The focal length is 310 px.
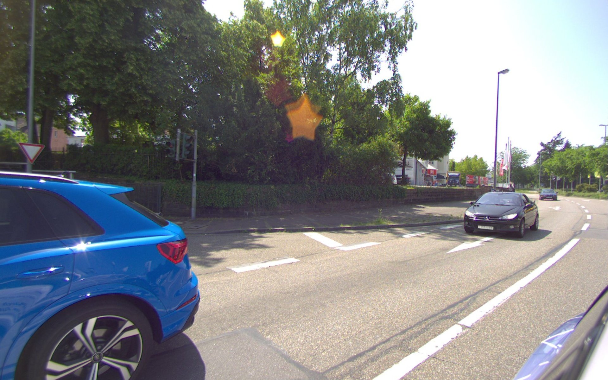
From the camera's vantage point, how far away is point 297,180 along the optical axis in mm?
15959

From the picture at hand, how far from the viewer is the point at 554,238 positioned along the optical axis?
925cm

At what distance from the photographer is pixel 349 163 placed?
57.7ft

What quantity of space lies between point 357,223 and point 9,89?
15.0m

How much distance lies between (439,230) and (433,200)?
48.6 ft

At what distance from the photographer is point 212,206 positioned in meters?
13.3

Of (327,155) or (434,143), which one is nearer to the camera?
(327,155)

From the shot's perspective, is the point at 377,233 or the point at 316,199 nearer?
the point at 377,233

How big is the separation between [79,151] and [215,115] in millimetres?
8345

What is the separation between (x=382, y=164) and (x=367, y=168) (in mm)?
1760

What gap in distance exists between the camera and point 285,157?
46.8 feet

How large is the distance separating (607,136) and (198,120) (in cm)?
5224

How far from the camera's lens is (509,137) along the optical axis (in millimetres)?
44063

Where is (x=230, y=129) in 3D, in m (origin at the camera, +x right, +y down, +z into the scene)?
(-2.83, -2.23, 12.72)

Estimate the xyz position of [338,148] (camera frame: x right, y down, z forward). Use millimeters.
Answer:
(2065, -1964, 16868)

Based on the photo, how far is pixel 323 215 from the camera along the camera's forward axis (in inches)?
568

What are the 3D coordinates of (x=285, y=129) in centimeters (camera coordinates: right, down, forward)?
(-69, -255, 1461)

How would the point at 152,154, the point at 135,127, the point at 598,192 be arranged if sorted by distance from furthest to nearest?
the point at 598,192 → the point at 135,127 → the point at 152,154

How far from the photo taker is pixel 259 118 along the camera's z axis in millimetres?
13622

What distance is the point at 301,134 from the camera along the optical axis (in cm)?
1350

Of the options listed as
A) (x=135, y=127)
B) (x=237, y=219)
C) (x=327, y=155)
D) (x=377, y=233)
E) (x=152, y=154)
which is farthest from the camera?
(x=135, y=127)

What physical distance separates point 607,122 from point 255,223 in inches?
2307
